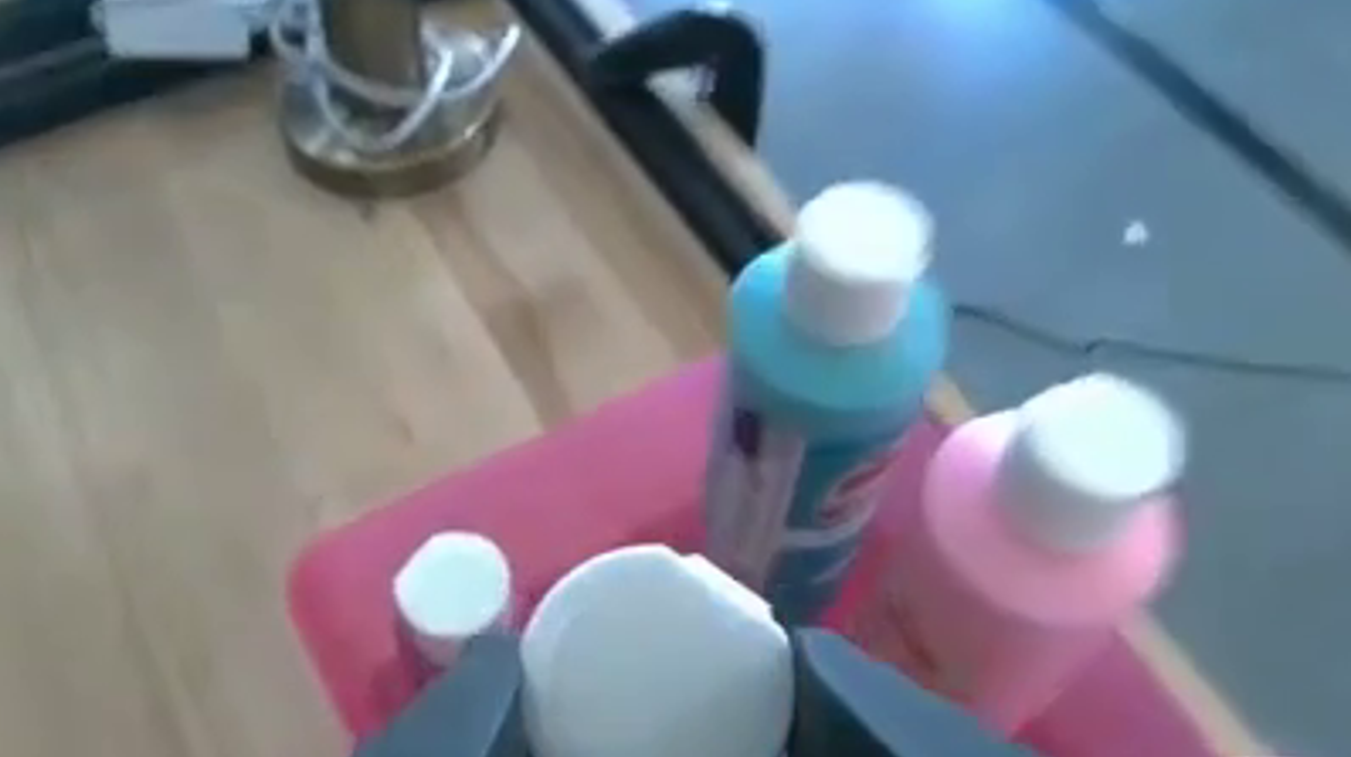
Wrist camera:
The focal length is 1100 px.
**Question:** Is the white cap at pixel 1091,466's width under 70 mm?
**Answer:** Yep

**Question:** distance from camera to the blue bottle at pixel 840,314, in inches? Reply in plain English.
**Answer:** Looking through the camera, the blue bottle at pixel 840,314 is about 9.0 in away.

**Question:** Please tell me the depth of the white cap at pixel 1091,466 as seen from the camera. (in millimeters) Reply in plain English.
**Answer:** Looking through the camera, the white cap at pixel 1091,466 is about 194 mm away.

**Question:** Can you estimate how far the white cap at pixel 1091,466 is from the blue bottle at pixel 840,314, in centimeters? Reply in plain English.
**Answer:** Straight-line distance, the blue bottle at pixel 840,314 to the white cap at pixel 1091,466: 5.9 cm.

